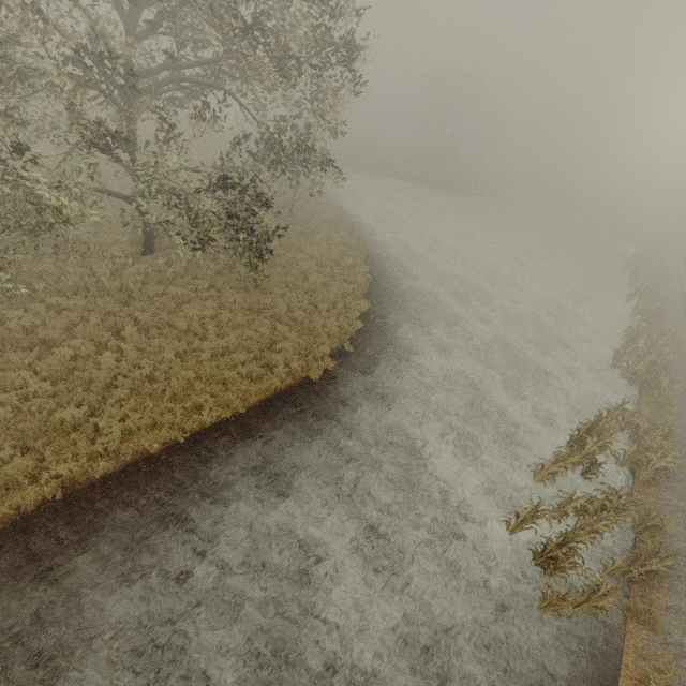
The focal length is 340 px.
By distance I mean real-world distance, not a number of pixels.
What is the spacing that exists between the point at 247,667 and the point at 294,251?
54.4ft

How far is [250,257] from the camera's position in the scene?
39.7 feet

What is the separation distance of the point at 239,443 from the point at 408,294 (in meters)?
13.1

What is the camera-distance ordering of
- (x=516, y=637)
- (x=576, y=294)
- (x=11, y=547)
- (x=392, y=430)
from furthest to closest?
(x=576, y=294) > (x=392, y=430) > (x=516, y=637) > (x=11, y=547)

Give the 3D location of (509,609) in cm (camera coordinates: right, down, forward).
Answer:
(404, 646, 832)

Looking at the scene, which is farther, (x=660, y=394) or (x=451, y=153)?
(x=451, y=153)

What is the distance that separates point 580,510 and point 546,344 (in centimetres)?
1107

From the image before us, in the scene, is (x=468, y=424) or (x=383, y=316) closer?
(x=468, y=424)

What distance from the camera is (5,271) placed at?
468 inches

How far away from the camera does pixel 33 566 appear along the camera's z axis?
21.7 feet

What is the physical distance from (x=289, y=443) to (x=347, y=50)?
12814 mm

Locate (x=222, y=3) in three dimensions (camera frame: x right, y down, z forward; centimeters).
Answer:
(-359, -1009, 1020)

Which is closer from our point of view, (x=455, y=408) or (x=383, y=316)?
(x=455, y=408)

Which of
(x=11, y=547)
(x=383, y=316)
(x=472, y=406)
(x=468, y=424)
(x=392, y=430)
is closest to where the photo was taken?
(x=11, y=547)

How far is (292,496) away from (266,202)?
9.07 meters

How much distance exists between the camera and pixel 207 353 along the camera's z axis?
11.3 meters

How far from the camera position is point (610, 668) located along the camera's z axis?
7820mm

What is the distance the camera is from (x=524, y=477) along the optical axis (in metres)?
11.7

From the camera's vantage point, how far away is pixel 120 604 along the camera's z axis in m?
6.57
